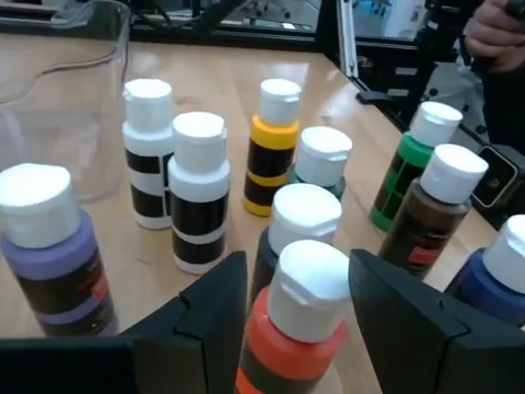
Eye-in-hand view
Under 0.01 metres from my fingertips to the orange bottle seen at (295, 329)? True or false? False.
